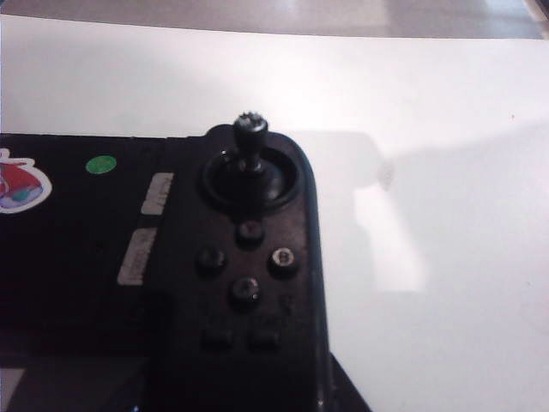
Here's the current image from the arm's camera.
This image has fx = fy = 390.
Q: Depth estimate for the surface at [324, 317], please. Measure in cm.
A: I'd estimate 8.4 cm.
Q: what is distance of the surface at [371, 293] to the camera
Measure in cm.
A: It's 14.0 cm away.
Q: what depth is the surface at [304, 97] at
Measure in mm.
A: Roughly 200 mm from the viewpoint.
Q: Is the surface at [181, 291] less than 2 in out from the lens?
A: No
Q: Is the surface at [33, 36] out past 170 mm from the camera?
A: Yes
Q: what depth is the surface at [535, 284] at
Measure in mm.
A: About 144 mm from the camera.
